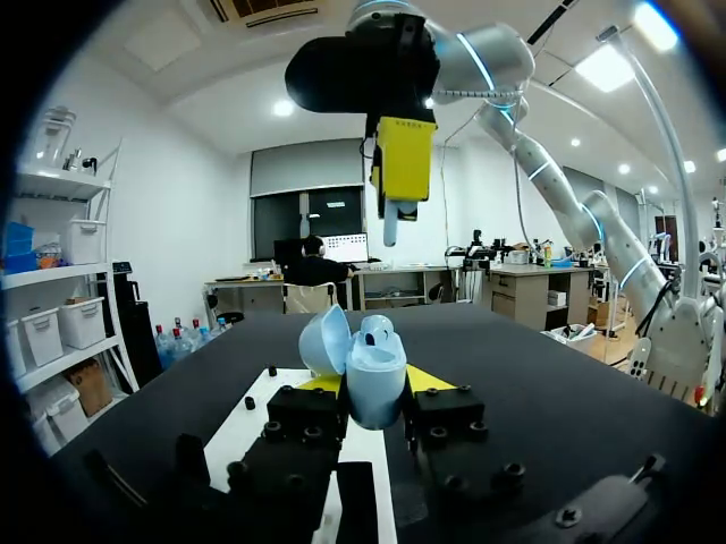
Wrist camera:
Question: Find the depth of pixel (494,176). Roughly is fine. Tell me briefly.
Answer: The distance from the camera to pixel (494,176) is 2.68 m.

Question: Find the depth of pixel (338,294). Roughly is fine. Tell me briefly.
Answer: The distance from the camera to pixel (338,294) is 1.91 m.

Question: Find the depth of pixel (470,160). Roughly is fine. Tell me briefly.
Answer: The distance from the camera to pixel (470,160) is 2.70 m.

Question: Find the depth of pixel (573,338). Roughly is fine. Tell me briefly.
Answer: The distance from the camera to pixel (573,338) is 1.26 m.

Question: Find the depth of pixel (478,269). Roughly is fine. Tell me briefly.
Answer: The distance from the camera to pixel (478,269) is 2.14 m.

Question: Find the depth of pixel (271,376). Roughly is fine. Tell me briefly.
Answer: The distance from the camera to pixel (271,376) is 0.28 m.

